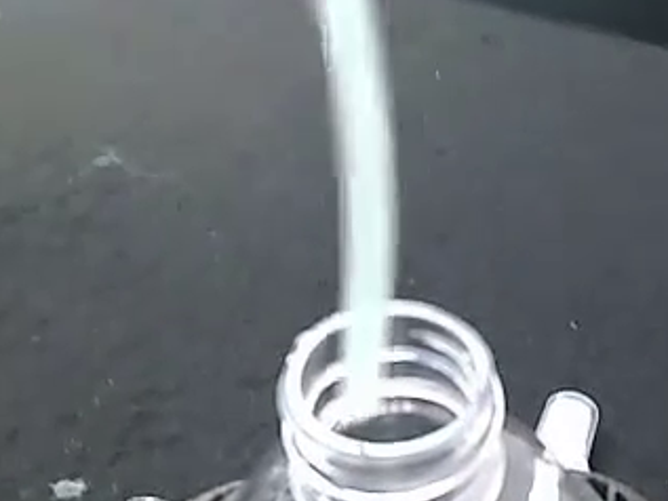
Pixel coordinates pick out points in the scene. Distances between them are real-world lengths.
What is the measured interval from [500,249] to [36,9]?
29.7cm

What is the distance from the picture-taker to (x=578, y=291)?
331mm

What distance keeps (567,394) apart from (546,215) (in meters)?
0.09

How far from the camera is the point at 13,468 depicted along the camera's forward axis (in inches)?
12.34

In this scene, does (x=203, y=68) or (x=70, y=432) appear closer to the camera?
(x=70, y=432)

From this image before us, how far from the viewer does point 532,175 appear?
0.38 meters

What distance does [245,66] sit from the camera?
456 mm

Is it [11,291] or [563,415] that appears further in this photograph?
[11,291]

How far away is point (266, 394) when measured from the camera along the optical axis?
0.32 m

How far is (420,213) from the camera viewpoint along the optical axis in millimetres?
370

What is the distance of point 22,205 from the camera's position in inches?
15.97

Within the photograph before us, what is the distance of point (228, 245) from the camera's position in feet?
1.22

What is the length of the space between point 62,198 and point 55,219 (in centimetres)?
1.3

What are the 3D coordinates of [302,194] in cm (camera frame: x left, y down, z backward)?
(1.2, -2.2, -38.8)

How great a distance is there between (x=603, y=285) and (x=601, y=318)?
1.6cm

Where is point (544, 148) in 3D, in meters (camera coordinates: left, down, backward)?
(-0.086, -0.042, -0.388)

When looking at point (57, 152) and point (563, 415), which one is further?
point (57, 152)

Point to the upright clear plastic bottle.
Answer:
(388, 419)
